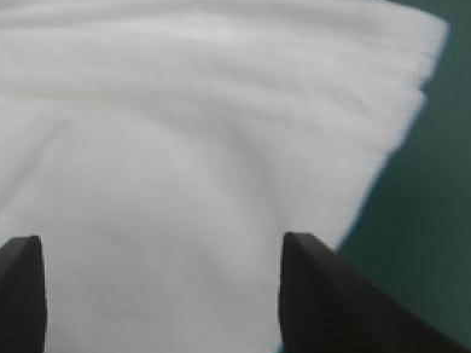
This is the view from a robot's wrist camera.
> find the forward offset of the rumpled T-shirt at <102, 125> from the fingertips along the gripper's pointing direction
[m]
0.110
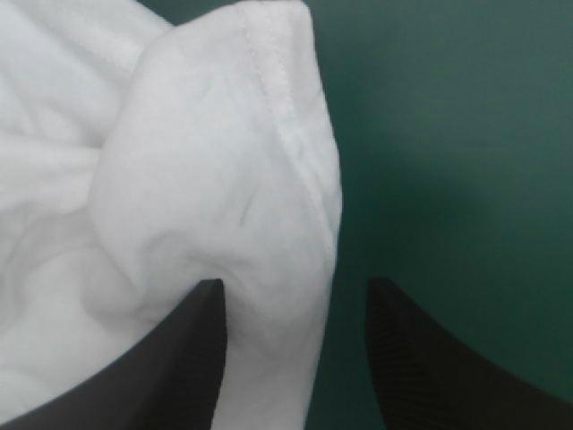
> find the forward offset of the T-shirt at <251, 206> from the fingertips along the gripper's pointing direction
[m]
0.016
